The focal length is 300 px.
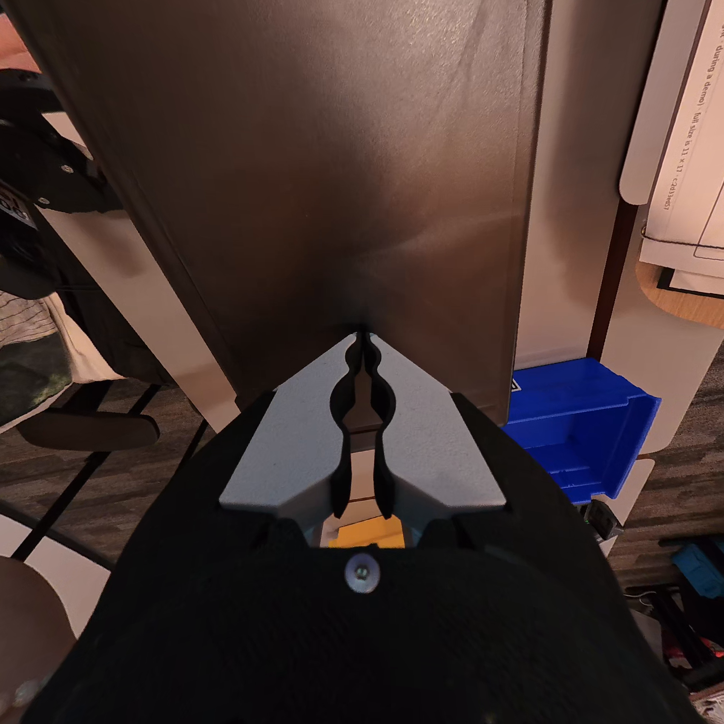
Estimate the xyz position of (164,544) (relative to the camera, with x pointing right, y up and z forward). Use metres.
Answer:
(-0.037, -0.034, 0.057)

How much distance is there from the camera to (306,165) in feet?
0.361

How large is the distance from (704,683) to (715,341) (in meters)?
3.322

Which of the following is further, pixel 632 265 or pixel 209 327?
pixel 632 265

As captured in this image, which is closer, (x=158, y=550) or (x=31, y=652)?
(x=158, y=550)

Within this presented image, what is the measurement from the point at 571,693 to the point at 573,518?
0.030m

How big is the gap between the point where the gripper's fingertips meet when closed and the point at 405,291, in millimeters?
30

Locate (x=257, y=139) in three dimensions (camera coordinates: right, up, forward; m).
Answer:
(-0.036, 0.077, 0.106)

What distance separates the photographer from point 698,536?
227.9 cm

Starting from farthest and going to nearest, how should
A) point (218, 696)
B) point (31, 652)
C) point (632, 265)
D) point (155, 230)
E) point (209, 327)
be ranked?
point (632, 265)
point (31, 652)
point (209, 327)
point (155, 230)
point (218, 696)

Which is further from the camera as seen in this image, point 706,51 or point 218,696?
point 706,51

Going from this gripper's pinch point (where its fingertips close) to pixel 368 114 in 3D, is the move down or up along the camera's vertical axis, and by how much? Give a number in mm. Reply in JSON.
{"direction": "up", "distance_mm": 69}

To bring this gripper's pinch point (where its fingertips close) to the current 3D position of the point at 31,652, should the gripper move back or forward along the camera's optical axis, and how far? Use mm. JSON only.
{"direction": "forward", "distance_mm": 78}

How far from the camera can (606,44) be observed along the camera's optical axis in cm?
24.6

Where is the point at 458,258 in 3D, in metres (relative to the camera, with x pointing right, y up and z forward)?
(0.042, 0.045, 0.132)

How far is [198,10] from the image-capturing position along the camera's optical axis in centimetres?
8.8

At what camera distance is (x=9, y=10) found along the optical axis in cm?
8.8

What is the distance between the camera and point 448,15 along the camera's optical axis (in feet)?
0.294

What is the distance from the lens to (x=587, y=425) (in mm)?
471

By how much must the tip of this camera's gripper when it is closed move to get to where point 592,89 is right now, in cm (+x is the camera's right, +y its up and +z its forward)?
(19.9, 22.1, 11.0)

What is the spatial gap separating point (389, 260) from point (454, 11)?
0.074 meters

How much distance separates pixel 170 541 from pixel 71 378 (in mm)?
581

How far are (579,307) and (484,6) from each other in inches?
15.00

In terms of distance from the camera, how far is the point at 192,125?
10.2 cm

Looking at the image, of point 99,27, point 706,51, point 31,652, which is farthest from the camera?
point 31,652

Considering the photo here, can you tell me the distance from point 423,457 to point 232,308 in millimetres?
113

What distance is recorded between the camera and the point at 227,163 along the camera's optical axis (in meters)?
0.109
